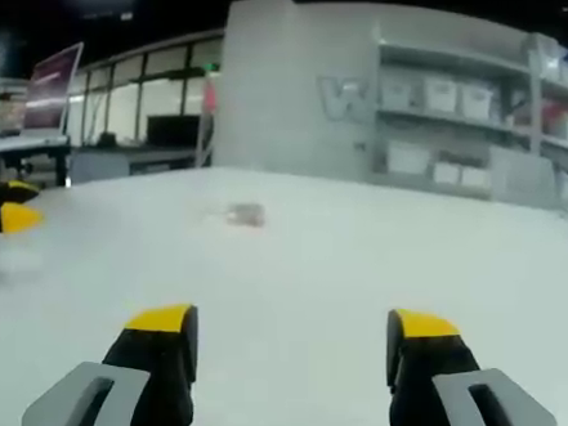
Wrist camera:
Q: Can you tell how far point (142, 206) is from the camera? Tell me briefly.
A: About 0.5 m.
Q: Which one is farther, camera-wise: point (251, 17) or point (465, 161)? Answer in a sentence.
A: The farther one is point (251, 17).
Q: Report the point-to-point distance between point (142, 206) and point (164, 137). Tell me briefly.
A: About 3.1 m apart.
